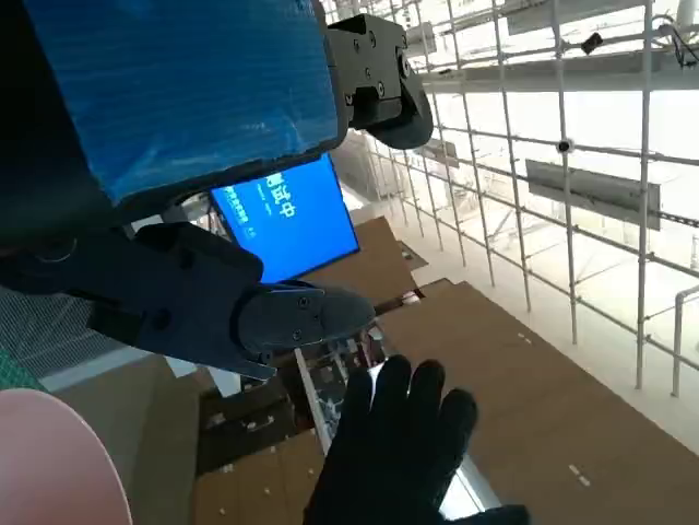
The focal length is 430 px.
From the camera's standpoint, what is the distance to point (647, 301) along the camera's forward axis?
2.989 meters
